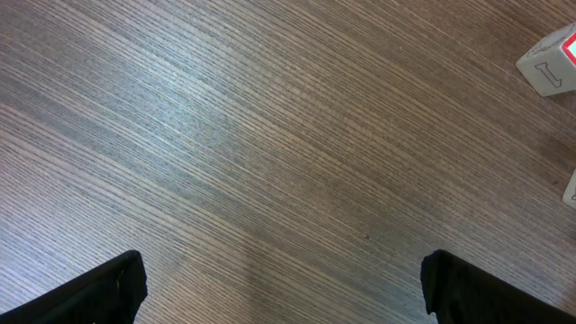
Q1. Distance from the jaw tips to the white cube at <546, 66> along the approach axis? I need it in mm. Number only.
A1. 114

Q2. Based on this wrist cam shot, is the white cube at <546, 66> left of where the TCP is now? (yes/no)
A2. No.

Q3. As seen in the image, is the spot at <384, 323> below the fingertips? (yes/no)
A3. Yes.

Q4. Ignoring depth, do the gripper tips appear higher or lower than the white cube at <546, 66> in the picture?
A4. Lower.

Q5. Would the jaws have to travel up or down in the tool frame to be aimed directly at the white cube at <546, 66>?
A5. up

